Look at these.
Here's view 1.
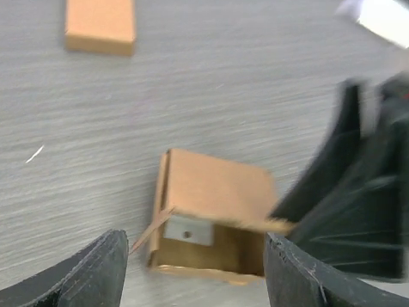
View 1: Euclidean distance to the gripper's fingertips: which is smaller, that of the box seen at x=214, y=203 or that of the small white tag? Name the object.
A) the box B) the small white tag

A)

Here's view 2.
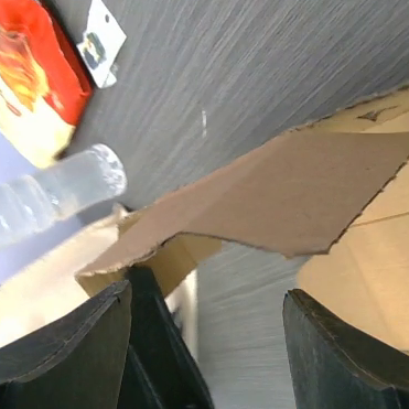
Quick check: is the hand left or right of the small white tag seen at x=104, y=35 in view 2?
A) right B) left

A)

